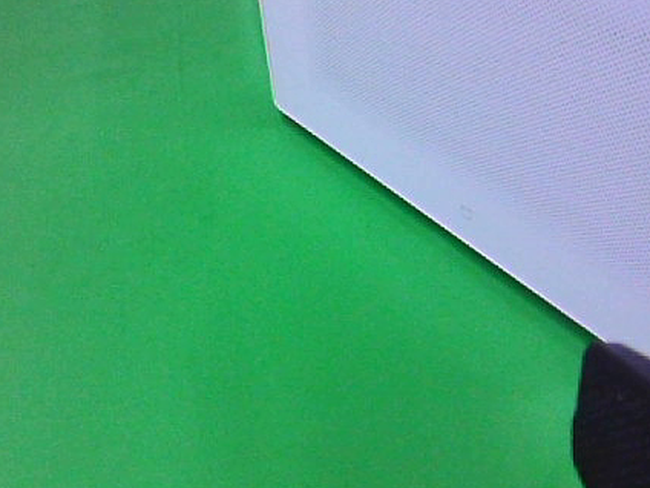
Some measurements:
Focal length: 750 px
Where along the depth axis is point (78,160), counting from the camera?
approx. 21.3 in
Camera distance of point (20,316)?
approx. 17.9 in
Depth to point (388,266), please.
approx. 17.9 in
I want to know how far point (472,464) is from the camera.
approx. 14.8 in
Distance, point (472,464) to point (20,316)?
approx. 10.8 in
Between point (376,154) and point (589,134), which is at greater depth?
point (376,154)
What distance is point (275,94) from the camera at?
approx. 20.8 in
